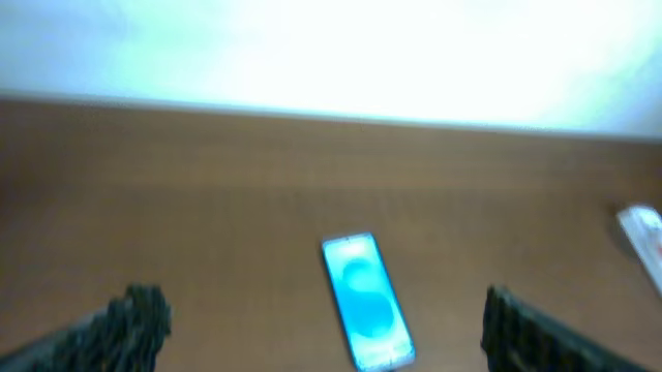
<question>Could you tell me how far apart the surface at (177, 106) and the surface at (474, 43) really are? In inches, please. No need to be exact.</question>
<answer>approx 18 inches</answer>
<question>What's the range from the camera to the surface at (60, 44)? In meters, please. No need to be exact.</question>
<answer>0.43 meters, roughly.</answer>
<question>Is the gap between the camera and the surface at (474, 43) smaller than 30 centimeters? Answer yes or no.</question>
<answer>No</answer>
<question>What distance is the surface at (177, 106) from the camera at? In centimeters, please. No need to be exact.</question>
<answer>51 centimeters, roughly.</answer>
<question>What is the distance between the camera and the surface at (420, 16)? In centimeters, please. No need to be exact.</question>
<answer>Looks like 44 centimeters.</answer>
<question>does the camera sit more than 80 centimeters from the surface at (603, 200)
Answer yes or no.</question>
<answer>No</answer>
